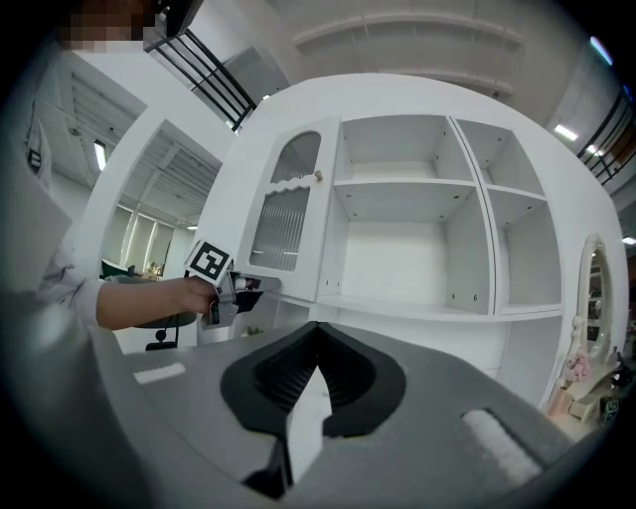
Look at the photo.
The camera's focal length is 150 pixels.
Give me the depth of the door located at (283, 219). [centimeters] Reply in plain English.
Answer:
I'd estimate 42.6 cm.
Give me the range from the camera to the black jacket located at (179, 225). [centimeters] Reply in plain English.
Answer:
No black jacket in view, so I can't say.
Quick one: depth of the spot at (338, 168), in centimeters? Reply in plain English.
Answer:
That's 42.9 cm.
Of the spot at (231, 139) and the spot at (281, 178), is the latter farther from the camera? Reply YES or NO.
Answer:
NO
